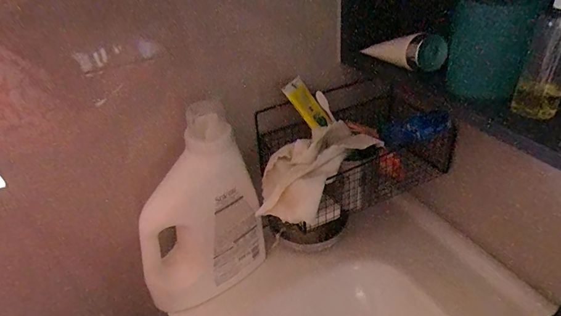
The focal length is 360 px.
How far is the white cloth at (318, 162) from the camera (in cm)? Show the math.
Opposite edges: (343, 121), (257, 216)
Real size ≈ 17.8 cm
Size in the image = √((343 - 257)² + (216 - 121)²) = 128 px
Depth = focal length · real size / size in the image = 360 · 17.8 / 128 = 50.1 cm
